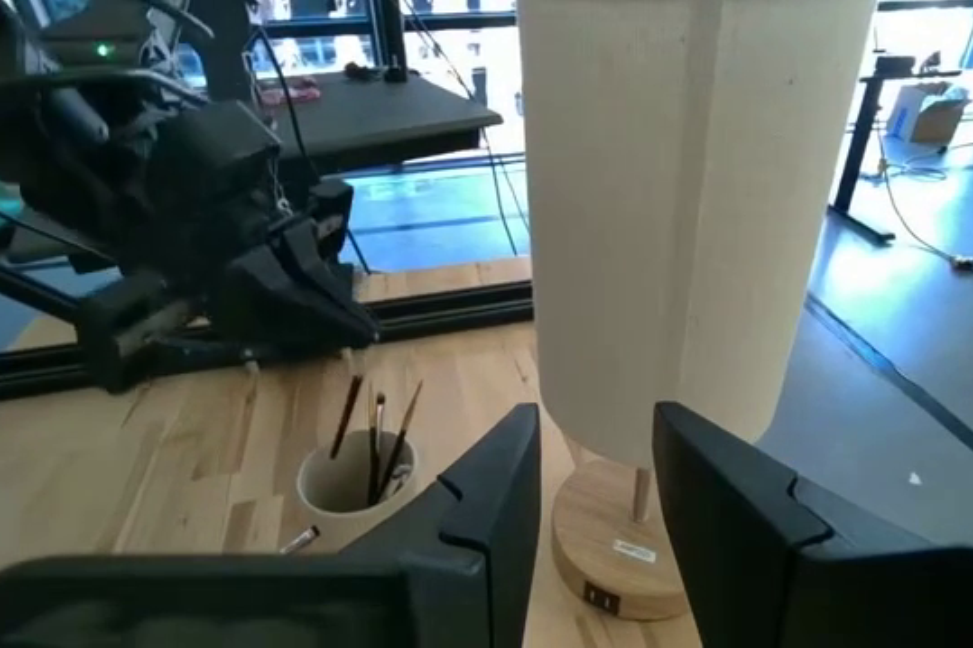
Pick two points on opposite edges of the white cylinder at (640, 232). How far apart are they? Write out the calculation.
Actual span ≈ 13.6 cm
Edge pixels: (533, 232), (816, 232)
Span in the image = 816 - 533 = 283 px
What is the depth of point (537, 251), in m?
0.314
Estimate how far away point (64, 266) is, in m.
0.875
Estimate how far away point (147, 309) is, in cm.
26.0
